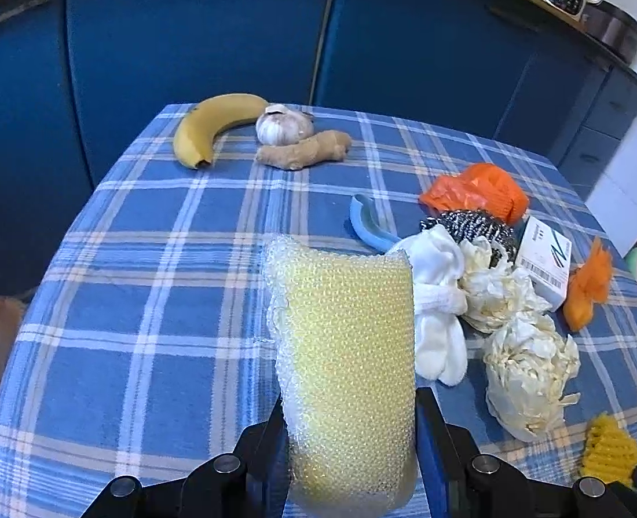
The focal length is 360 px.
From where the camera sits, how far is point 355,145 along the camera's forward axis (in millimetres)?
354

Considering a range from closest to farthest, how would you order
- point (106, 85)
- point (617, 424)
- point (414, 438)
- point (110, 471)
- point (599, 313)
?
1. point (414, 438)
2. point (110, 471)
3. point (617, 424)
4. point (599, 313)
5. point (106, 85)

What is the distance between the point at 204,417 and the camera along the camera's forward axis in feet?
0.504

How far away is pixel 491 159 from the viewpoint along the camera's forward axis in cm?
39.7

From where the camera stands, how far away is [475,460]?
0.067 meters

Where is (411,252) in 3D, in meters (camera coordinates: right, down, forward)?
(0.046, -0.003, 0.175)

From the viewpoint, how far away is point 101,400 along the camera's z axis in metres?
0.150

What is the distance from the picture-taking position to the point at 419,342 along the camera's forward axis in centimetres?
17.9

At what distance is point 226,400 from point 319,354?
0.099 m

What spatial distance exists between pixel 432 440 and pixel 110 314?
189 millimetres

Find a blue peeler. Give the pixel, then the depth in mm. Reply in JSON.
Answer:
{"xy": [368, 226], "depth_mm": 247}

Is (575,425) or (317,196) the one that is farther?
(317,196)

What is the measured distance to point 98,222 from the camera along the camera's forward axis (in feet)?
0.788

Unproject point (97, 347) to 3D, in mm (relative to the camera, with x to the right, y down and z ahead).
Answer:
(-126, 45, 170)

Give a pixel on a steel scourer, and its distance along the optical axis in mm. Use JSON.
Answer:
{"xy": [476, 229], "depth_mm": 228}

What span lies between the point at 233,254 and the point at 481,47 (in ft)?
2.091

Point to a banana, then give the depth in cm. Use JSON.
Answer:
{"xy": [209, 124], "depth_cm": 31.5}

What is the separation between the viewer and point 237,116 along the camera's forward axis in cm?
34.7

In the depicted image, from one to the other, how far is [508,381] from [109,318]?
0.220m

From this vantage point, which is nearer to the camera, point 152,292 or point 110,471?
point 110,471
